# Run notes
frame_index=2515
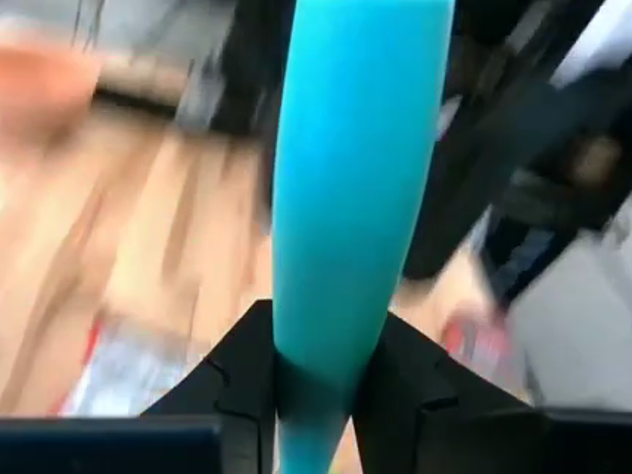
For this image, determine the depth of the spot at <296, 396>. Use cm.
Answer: The spot at <296, 396> sits about 8 centimetres away.
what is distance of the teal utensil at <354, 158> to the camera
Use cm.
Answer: The teal utensil at <354, 158> sits about 6 centimetres away.
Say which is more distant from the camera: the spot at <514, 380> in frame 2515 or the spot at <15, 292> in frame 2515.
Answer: The spot at <514, 380> in frame 2515 is further.
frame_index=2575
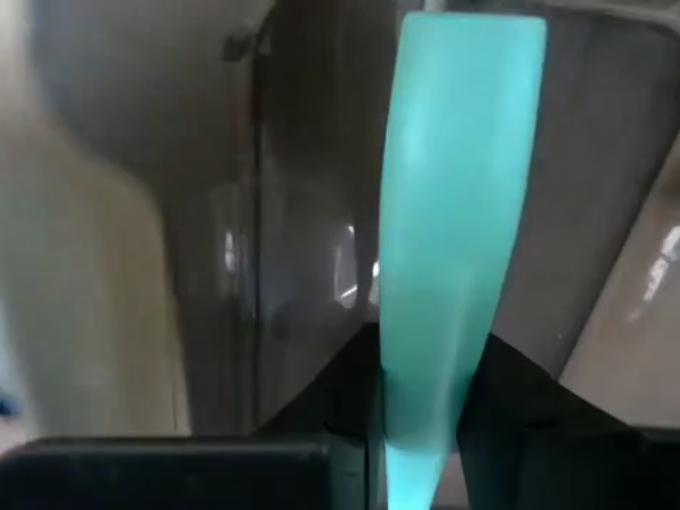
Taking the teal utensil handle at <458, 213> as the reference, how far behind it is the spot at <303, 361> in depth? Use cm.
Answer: 11 centimetres more distance.
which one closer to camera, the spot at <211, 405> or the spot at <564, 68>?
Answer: The spot at <564, 68> is closer.
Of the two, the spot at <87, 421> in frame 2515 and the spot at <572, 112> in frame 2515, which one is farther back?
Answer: Farther: the spot at <572, 112> in frame 2515
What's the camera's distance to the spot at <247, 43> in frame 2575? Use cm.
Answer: About 11 centimetres.
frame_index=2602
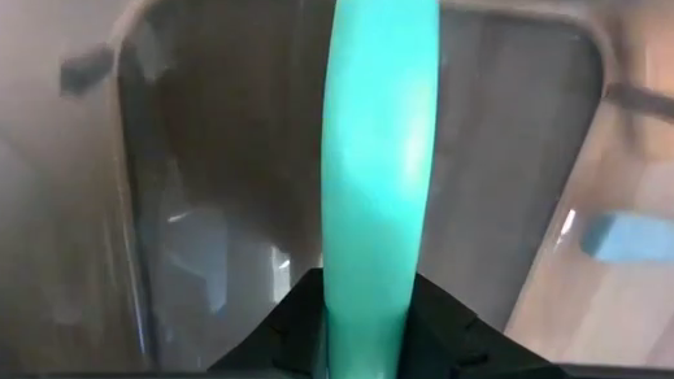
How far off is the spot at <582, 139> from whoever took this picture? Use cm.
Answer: That's 12 centimetres.
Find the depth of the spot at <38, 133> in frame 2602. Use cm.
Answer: It's about 9 centimetres away.
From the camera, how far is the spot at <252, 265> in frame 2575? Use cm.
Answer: Depth: 15 centimetres.
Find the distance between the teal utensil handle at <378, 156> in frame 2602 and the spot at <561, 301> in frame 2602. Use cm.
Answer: Approximately 13 centimetres.
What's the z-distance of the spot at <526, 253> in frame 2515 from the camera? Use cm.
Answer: That's 85 centimetres.
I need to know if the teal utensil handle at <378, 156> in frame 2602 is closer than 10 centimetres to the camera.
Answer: Yes.
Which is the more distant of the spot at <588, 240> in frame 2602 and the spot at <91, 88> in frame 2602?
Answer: The spot at <588, 240> in frame 2602 lies farther out.
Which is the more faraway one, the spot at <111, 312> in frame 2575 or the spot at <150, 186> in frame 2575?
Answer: The spot at <111, 312> in frame 2575 is more distant.
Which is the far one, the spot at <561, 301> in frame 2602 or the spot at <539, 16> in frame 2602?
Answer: Farther: the spot at <561, 301> in frame 2602
